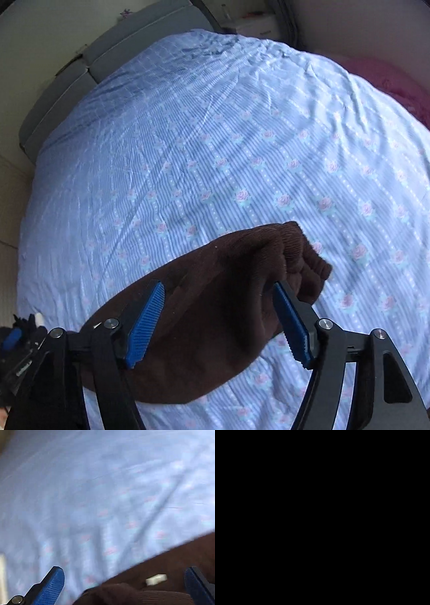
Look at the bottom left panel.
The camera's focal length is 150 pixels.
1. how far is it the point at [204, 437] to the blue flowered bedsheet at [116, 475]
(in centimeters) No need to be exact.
Straight line: 34 cm.
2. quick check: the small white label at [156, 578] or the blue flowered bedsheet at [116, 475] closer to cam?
The closer one is the small white label.
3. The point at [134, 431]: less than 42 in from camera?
yes
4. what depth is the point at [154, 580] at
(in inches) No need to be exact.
The point at [154, 580] sits about 8 in away.
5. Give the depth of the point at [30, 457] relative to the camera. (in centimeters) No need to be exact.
Depth: 57 cm.
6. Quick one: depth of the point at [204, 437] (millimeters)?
390 mm from the camera.
